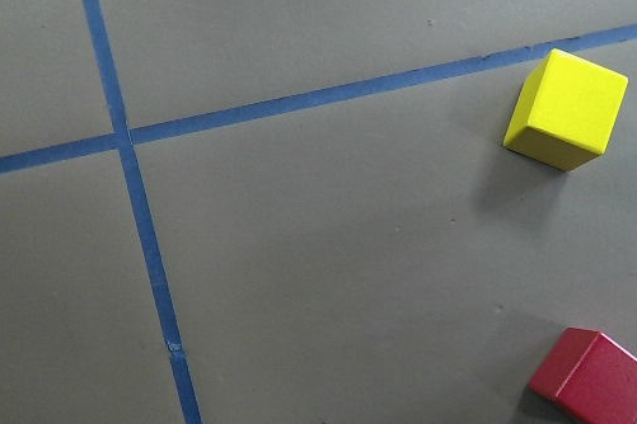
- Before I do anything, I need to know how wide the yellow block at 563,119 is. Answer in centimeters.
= 6.1
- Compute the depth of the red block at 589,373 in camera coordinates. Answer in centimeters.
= 34.0
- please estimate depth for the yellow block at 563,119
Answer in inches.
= 13.4
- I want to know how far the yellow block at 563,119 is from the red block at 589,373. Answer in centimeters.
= 14.7
